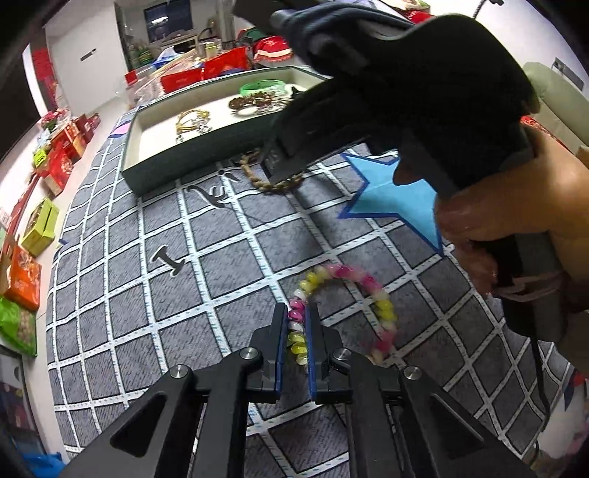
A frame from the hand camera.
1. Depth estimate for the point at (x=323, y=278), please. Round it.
It's about 14 centimetres away.
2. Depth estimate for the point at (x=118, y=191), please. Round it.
It's about 19 centimetres away.
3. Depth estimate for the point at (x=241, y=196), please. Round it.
It's about 18 centimetres away.
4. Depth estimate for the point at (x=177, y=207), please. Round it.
It's about 17 centimetres away.
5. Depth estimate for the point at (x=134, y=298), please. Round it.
It's about 13 centimetres away.
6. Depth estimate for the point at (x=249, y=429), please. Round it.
It's about 9 centimetres away.
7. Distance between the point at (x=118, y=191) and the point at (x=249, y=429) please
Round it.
~26 centimetres
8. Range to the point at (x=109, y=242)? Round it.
The camera is 15 centimetres from the point at (x=109, y=242).
